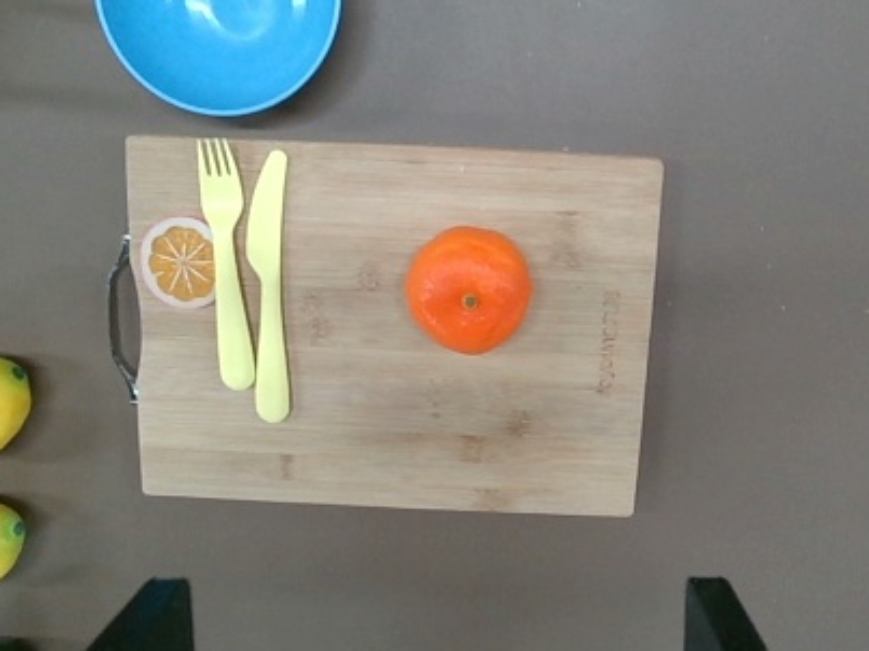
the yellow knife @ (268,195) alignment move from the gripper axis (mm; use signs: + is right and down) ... -130, -84
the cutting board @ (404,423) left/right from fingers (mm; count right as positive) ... -49
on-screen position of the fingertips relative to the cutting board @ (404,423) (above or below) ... below
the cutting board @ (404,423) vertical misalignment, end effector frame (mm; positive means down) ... 65
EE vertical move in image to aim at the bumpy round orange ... up
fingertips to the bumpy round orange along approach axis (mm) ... 310
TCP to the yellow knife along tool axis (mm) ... 361
